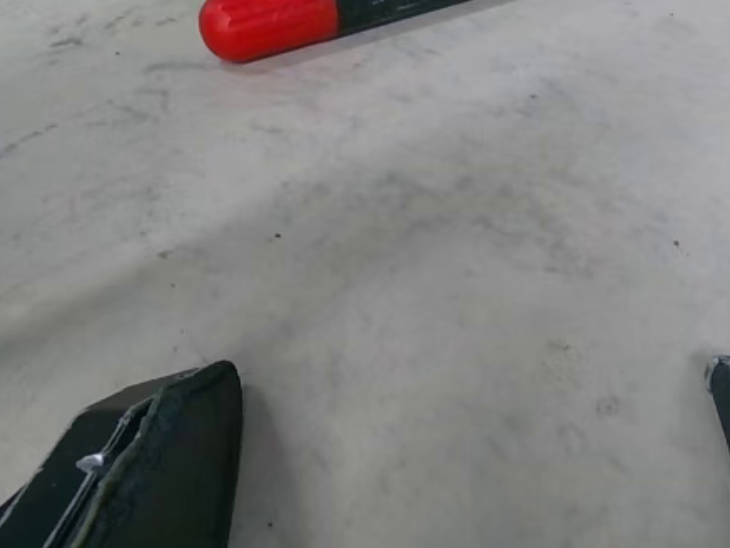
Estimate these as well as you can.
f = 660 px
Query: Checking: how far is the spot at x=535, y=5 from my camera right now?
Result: 18.5 centimeters
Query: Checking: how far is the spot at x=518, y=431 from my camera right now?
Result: 9.6 centimeters
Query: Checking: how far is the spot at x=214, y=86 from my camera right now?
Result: 16.5 centimeters
